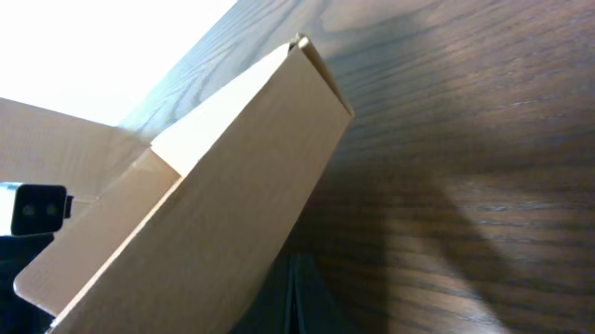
How much larger is the depth of point (x=398, y=280) than that of point (x=253, y=164)? Tell me briefly.
=> 38 mm, approximately.
From where the camera stands, is point (x=221, y=152) or point (x=416, y=250) closer? Answer in a sentence.
=> The nearer one is point (x=221, y=152).
Is it the case that point (x=186, y=272) is closer to the camera than point (x=296, y=72)? Answer yes or no.
=> Yes
Compute the depth of point (x=439, y=59) in camera coordinates. Answer in a sentence.
=> It's about 138 mm away.
